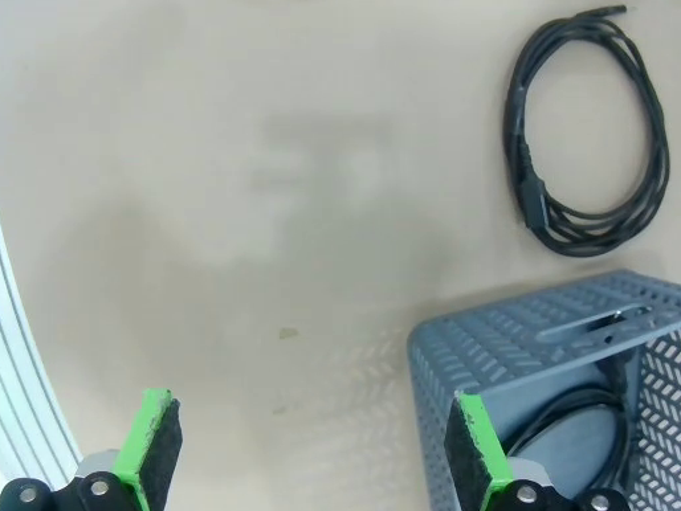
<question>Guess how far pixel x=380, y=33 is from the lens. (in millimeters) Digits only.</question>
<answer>271</answer>
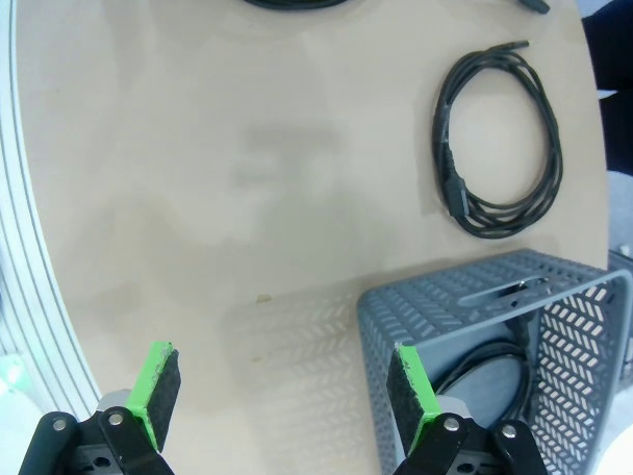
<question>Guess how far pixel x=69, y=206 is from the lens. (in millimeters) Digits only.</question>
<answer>260</answer>
